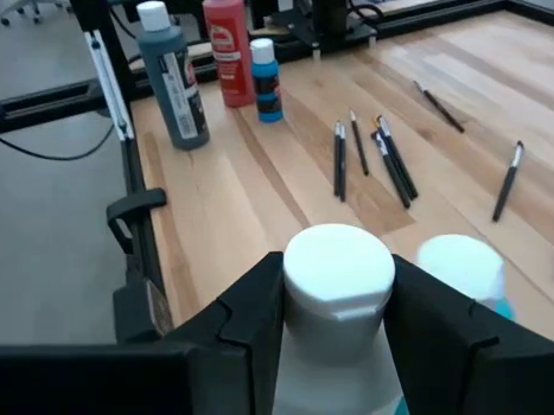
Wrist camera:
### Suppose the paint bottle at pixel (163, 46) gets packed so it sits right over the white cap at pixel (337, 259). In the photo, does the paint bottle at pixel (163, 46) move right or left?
right

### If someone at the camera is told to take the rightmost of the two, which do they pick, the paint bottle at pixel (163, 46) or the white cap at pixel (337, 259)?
the white cap

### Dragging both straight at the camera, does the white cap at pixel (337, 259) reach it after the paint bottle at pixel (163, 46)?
no

